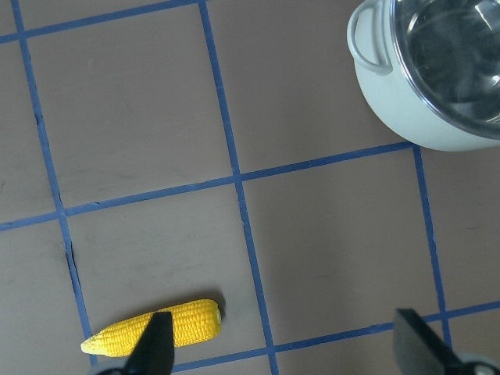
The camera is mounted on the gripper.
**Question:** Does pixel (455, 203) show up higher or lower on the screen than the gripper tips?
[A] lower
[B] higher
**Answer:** B

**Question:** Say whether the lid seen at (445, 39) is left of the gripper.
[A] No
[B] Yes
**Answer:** A

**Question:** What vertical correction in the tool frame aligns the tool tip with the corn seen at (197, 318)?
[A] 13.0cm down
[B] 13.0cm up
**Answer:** A

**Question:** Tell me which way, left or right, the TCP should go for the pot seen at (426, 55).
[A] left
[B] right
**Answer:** B

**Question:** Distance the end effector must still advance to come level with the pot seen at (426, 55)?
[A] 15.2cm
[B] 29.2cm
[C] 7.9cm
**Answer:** B

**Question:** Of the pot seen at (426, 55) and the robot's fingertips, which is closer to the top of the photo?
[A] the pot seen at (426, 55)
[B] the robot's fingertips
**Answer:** A

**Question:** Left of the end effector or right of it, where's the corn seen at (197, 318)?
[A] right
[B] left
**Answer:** B

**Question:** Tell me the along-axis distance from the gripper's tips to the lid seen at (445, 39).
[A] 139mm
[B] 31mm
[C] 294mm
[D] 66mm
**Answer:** C

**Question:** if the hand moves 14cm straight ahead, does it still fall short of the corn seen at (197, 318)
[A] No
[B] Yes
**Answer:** B

